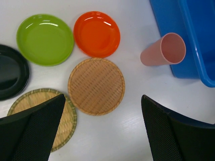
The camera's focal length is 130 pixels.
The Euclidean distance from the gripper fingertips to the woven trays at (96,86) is 0.264 m.
